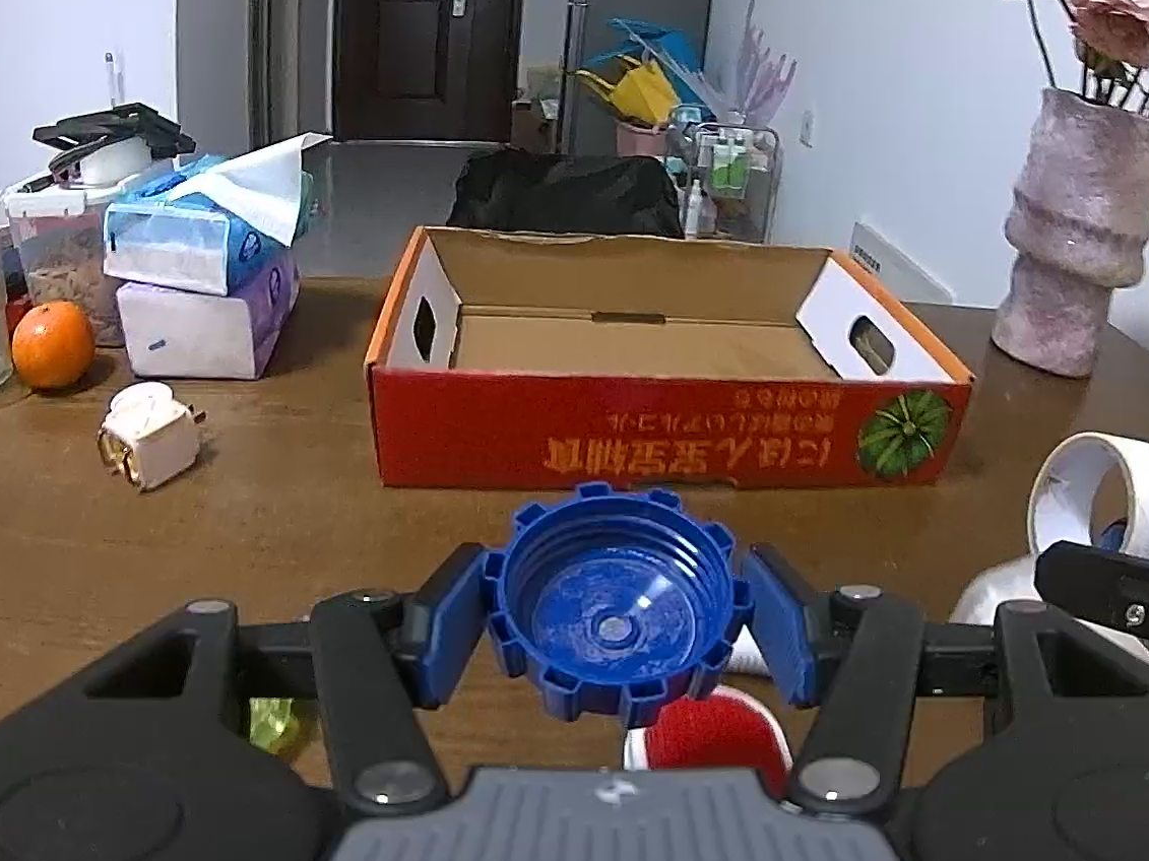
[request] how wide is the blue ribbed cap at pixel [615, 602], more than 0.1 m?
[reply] No.
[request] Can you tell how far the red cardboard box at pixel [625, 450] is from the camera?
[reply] Approximately 0.390 m.
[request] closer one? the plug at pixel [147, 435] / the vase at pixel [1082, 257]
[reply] The plug.
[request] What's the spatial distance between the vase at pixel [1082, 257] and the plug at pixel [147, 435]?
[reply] Approximately 0.673 m.
